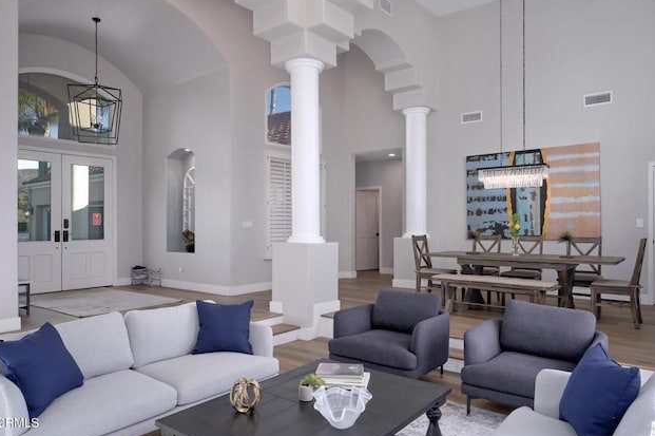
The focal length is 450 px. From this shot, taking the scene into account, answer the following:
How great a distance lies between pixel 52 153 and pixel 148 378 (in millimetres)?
6254

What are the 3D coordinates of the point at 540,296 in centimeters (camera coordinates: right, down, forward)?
(236, 86, 500)

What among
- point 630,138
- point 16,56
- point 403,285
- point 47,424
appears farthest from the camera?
point 403,285

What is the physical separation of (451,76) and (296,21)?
12.6 feet

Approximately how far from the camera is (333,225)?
950 centimetres

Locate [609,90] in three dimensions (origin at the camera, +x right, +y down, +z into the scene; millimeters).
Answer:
(4183, -1896, 6706)

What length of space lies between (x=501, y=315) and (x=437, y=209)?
9.74 feet

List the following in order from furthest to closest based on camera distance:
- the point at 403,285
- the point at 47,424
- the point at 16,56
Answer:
the point at 403,285 → the point at 16,56 → the point at 47,424

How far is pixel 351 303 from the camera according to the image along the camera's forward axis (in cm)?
656

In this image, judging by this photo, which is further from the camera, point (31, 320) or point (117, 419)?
point (31, 320)

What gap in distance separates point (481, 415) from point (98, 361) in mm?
2699

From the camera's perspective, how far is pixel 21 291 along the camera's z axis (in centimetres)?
600

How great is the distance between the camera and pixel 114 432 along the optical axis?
2557 mm

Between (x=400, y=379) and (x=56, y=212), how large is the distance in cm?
716

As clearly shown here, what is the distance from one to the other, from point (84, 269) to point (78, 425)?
6.48m

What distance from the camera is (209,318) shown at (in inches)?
141

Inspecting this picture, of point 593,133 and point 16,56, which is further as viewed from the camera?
point 593,133

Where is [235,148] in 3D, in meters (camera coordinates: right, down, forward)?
(-1.48, -1.12, 7.31)

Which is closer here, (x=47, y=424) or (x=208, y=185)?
(x=47, y=424)

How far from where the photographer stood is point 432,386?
2.70m

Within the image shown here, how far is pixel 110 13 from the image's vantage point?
6.82 m

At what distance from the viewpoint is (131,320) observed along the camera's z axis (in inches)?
131

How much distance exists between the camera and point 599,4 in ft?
22.3
